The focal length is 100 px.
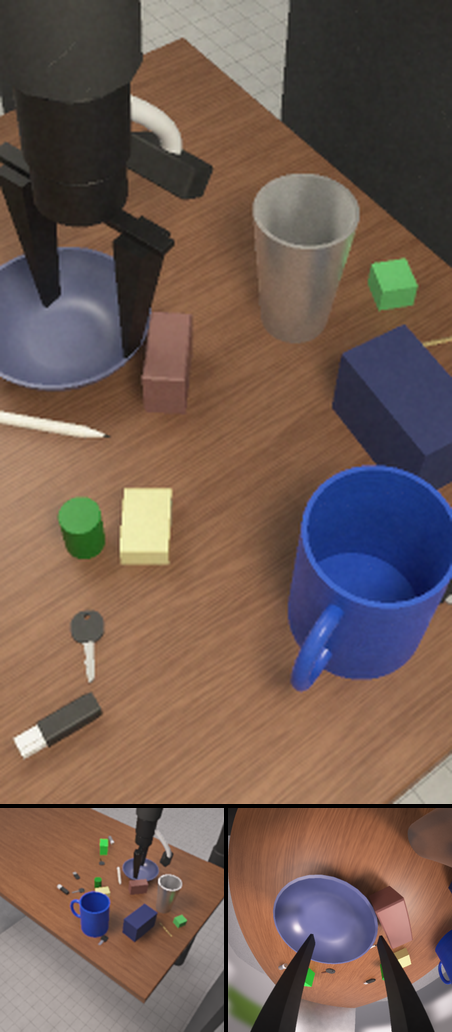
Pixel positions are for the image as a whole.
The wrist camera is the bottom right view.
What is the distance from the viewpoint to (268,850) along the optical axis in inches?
3.69

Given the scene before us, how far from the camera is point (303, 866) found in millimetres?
107

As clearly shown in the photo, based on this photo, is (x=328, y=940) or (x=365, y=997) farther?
(x=365, y=997)

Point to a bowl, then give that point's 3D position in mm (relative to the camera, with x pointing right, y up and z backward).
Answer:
(326, 918), at (-19, 2, -141)

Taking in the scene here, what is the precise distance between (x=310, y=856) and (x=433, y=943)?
0.278 meters

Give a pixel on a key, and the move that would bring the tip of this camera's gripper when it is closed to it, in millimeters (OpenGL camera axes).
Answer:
(329,971), offset (-34, -105, -122)

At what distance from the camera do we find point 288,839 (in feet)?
0.286

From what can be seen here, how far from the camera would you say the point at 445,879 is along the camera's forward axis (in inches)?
3.29

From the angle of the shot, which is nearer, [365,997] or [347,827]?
[347,827]

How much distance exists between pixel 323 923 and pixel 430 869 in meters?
0.173

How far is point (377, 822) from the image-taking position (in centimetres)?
6.8

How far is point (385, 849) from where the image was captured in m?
0.086

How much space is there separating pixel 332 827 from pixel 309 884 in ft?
0.232

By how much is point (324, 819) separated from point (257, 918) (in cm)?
21.2

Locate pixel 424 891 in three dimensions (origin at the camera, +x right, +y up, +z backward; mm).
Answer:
(118, 41, -103)

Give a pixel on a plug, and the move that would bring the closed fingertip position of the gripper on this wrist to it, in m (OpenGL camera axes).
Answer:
[369,981], offset (0.075, -0.153, -0.134)

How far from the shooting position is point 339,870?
0.351 ft

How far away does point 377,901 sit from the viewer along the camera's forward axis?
95 millimetres

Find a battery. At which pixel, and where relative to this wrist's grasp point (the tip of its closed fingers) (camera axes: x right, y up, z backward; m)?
(283, 966), offset (-0.172, -0.113, -0.132)

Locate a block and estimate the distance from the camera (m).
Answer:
(392, 916), 0.084 m

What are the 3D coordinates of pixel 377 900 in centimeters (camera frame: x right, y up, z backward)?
(3.8, 2.1, -9.9)

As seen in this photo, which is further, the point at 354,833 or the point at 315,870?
the point at 315,870

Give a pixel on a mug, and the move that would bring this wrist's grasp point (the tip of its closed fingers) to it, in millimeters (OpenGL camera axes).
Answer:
(448,954), offset (216, -51, -3)
